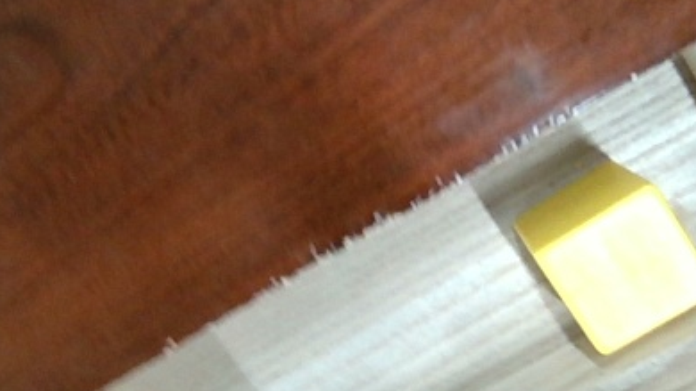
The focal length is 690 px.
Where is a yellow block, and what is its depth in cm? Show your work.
Position in the image: (607, 241)
Edge pixels: (571, 183), (659, 324)
Apparent span = √((659 - 571)² + (324 - 183)²) = 166 px
Physical span ≈ 6.3 cm
Depth = focal length × physical span / apparent span = 690 × 6.3 / 166 = 26.2 cm
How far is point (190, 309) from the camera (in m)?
0.232
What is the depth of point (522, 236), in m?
0.279
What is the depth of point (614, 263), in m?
0.251
